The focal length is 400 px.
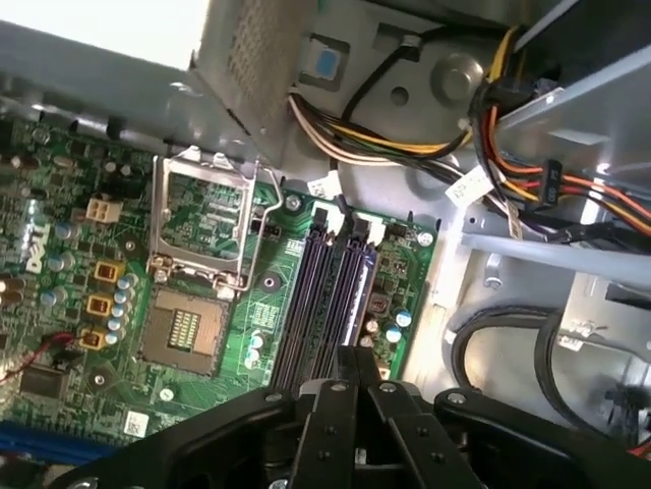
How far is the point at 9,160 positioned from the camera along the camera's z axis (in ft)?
0.65

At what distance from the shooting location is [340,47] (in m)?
0.21

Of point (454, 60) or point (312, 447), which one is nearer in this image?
point (312, 447)

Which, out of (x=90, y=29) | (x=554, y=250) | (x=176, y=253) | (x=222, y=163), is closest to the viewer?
(x=90, y=29)

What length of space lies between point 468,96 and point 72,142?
209 mm

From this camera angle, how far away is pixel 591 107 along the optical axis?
0.12 metres

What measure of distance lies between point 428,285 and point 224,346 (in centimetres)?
11.6

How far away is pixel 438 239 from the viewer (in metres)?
0.22

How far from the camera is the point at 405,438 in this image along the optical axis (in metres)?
0.09

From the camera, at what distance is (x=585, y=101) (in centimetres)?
12.2

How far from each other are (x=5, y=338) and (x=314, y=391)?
189mm

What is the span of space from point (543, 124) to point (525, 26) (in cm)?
6.0

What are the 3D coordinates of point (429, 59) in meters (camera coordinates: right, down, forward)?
(0.055, -0.101, 0.214)

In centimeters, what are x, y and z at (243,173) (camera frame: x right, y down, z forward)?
(-3.7, -3.4, 18.1)

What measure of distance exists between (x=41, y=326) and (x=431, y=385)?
21.7cm

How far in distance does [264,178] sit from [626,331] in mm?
179

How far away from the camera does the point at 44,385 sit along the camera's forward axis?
210mm

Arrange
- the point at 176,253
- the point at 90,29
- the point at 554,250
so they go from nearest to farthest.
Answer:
the point at 90,29, the point at 554,250, the point at 176,253

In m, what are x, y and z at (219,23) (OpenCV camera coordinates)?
(-0.019, -0.040, 0.071)

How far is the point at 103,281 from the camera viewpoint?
20.8cm

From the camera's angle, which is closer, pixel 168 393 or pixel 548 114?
pixel 548 114

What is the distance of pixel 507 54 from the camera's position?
0.573 feet

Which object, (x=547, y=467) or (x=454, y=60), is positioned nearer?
(x=547, y=467)
